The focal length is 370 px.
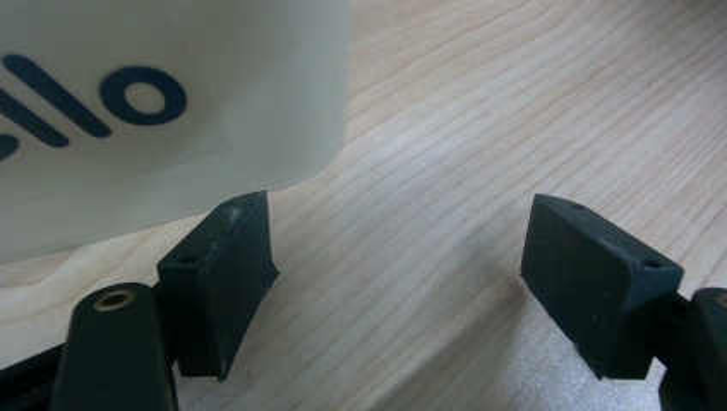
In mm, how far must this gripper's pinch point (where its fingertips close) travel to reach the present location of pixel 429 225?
10

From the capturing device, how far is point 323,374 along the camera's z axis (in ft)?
0.31

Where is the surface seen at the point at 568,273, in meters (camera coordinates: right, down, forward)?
(0.042, 0.014, 0.075)

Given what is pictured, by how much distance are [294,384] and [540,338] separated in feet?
0.21

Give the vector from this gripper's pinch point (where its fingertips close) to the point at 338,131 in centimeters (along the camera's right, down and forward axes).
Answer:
(-1.8, -3.0, 0.3)

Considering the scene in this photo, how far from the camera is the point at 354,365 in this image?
0.309ft

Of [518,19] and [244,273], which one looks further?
[518,19]

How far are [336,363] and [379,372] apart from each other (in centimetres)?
1.1

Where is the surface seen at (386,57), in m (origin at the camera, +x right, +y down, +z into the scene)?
(0.010, -0.060, 0.150)

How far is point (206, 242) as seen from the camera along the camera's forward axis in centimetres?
6.7

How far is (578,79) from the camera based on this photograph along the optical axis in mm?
146

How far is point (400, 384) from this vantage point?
9.2 cm

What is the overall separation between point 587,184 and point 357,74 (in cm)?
9.1

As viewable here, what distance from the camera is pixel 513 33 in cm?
15.9

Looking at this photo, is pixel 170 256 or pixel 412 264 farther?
pixel 412 264

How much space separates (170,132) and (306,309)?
5.5cm

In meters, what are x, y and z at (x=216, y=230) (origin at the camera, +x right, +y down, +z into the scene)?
(-0.028, 0.005, 0.071)

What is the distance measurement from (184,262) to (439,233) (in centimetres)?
7.3

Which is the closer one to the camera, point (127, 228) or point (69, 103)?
point (69, 103)

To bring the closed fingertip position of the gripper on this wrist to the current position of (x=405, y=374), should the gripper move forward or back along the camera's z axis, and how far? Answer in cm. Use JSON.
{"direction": "back", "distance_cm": 1.9}

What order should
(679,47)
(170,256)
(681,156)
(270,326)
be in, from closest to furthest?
(170,256) < (270,326) < (681,156) < (679,47)

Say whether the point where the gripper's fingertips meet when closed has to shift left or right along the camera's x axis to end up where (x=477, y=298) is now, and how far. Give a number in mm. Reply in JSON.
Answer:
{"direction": "right", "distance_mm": 21}

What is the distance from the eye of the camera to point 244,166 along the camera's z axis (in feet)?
0.33

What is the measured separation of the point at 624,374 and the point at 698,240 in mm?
75

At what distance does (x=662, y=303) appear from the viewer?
0.06 metres

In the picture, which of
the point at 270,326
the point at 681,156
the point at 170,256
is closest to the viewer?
the point at 170,256

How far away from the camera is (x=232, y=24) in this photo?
0.218 feet
